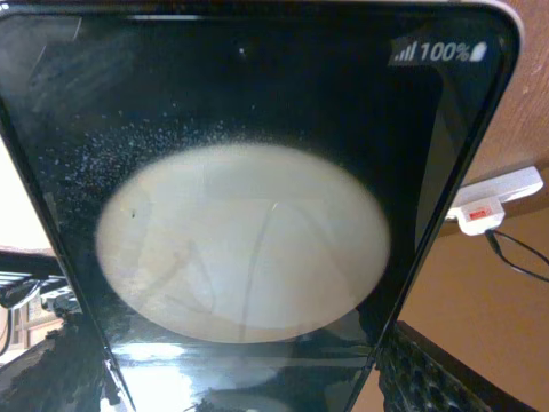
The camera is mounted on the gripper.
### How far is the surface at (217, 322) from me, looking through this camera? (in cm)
The surface at (217, 322) sits about 8.8cm away.

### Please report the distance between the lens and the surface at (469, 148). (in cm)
Roughly 6.3cm.

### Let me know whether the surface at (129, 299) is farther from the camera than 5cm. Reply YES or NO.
YES

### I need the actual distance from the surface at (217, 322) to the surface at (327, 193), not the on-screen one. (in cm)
Around 4.2cm.

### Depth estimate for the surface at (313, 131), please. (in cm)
About 6.2cm.

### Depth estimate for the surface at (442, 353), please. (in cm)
Roughly 7.7cm from the viewpoint.

